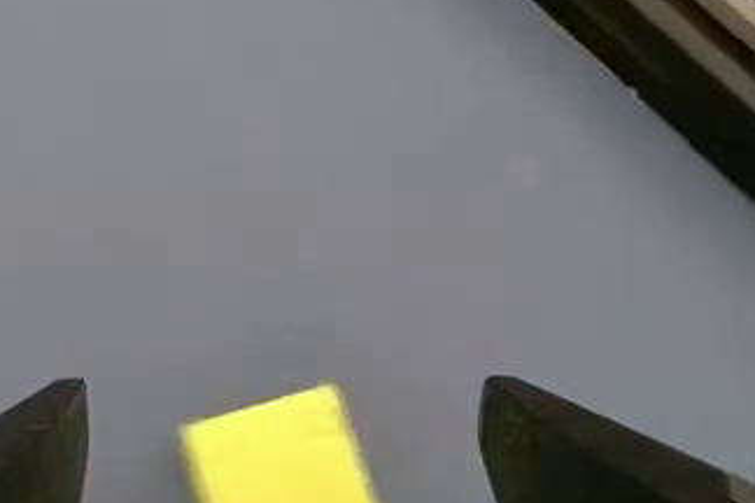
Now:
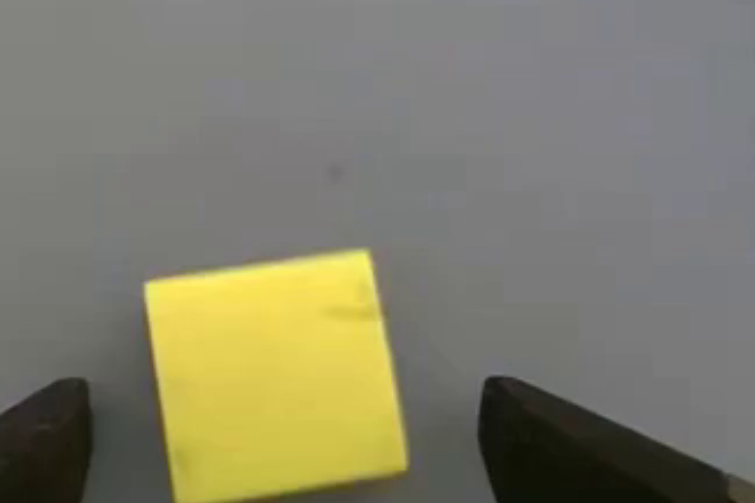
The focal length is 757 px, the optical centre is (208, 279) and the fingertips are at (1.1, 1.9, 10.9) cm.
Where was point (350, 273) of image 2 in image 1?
[322, 402]
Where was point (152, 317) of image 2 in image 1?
[190, 447]
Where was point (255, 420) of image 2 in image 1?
out of view
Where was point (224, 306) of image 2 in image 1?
[238, 433]
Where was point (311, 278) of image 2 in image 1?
[295, 407]
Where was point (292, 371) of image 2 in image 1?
[290, 474]
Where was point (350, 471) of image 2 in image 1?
out of view
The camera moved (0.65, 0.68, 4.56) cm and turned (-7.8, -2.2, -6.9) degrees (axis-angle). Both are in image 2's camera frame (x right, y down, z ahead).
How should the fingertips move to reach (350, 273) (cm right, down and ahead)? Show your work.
Same point in image 1: (322, 402)
Lens distortion: small
Corrected for the turn = (322, 402) rotated by (7.8, 2.2, 6.9) degrees = (341, 313)
Parallax in y = 313 − 273 = 40 px
Pixels from centre = 313 − 279 = 34 px
Depth = (focal length × move down − pixels from centre × move ahead) ÷ parallax = (757 × 0.68 − 34 × 4.56) ÷ 40 = (514.76 − 155.04) ÷ 40 = 359.72 ÷ 40 = 9.0 cm
Right of the camera = (x − centre x) × depth ÷ focal length = (350 − 208) × 9.0 ÷ 757 = 1.7 cm
Down from the camera = (y − centre y) × depth ÷ focal length = (273 − 279) × 9.0 ÷ 757 = -0.1 cm
From the fingertips = (right, down, depth) − fingertips = (1.7, -0.1, 9.0) − (1.1, 1.9, 10.9) = (0.6, -2.0, -1.9) cm
Between the fingers? no
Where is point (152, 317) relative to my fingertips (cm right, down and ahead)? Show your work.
Same point in image 1: (190, 447)
Lens distortion: small
Corrected for the turn = (190, 447) rotated by (7.8, 2.2, 6.9) degrees = (206, 340)
Parallax in x = 206 − 152 = 54 px
Pixels from centre = 206 − 208 = -2 px
Depth = (focal length × move right − pixels from centre × move ahead) ÷ parallax = (757 × 0.65 − (-2) × 4.56) ÷ 54 = (492.05 − (-9.12)) ÷ 54 = 501.17 ÷ 54 = 9.3 cm
Right of the camera = (x − centre x) × depth ÷ focal length = (152 − 208) × 9.3 ÷ 757 = -0.7 cm
Down from the camera = (y − centre y) × depth ÷ focal length = (317 − 279) × 9.3 ÷ 757 = 0.5 cm
From the fingertips = (right, down, depth) − fingertips = (-0.7, 0.5, 9.3) − (1.1, 1.9, 10.9) = (-1.8, -1.4, -1.6) cm
Between the fingers? no
